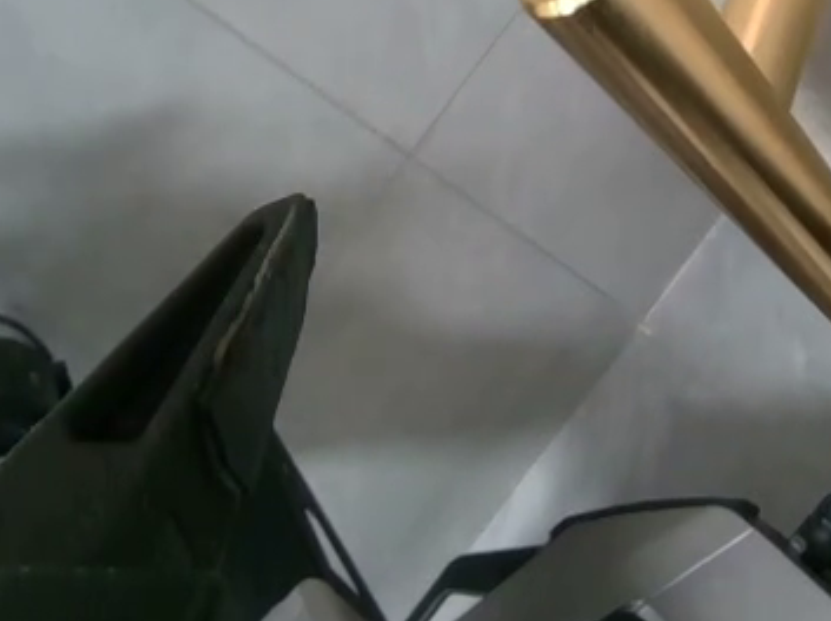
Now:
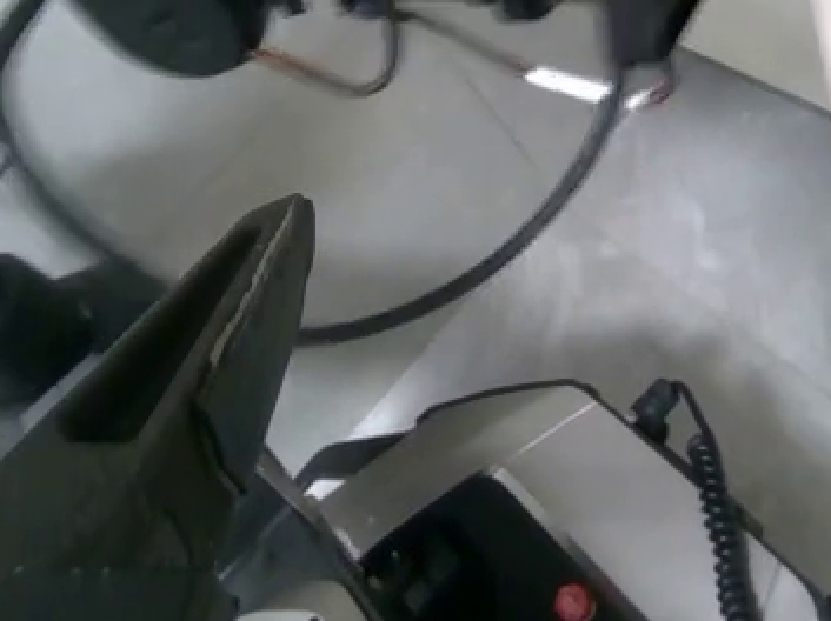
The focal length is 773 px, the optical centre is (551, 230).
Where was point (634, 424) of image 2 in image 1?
[801, 555]
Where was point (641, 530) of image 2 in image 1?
out of view
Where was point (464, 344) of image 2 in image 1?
[619, 420]
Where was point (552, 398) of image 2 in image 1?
[700, 521]
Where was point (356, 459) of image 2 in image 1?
[489, 576]
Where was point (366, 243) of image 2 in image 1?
[497, 330]
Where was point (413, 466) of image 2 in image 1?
[547, 588]
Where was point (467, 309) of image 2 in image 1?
[620, 379]
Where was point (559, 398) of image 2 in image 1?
[709, 522]
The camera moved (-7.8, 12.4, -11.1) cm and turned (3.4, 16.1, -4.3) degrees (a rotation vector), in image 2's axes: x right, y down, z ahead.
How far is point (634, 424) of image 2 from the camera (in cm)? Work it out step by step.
Match in image 1: (801, 555)
Lens distortion: small
Corrected for the turn = (801, 555) rotated by (-3.4, -16.1, 4.3) degrees = (553, 604)
Parallax in y = 604 - 424 = 180 px
Pixels from centre = 604 - 230 = 374 px
Depth = (focal length * move down - pixels from centre * move ahead) / parallax = (773 * 12.4 - 374 * (-11.1)) / 180 = (9585.2 - (-4151.4)) / 180 = 13736.6 / 180 = 76.3 cm
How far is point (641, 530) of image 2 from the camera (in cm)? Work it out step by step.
Match in image 1: out of view, so can't triangulate
Estimated depth ≈ 73.0 cm
